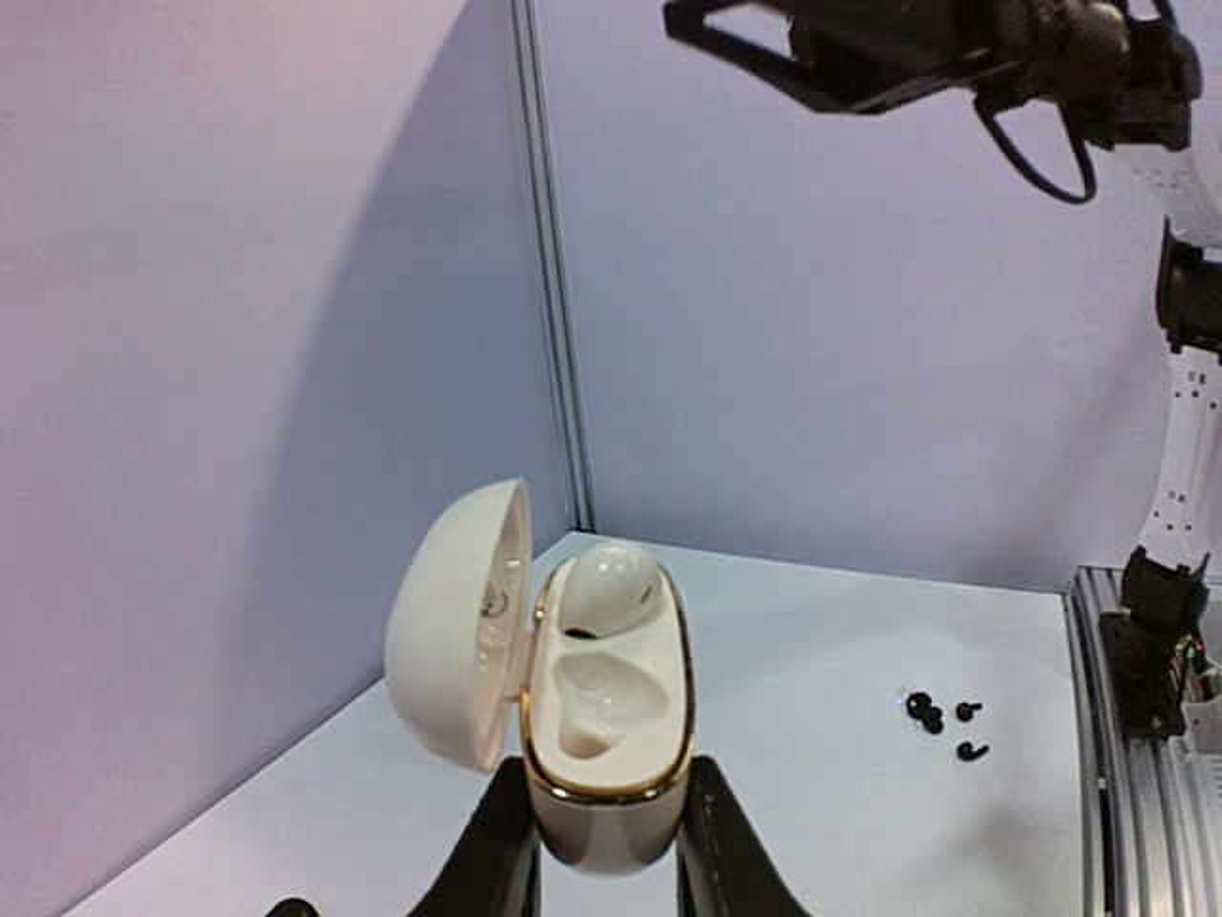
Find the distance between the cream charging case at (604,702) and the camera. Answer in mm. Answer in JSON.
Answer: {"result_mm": 82}
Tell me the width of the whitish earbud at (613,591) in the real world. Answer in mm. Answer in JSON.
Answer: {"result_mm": 15}
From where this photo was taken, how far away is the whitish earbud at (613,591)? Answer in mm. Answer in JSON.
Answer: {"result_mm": 93}
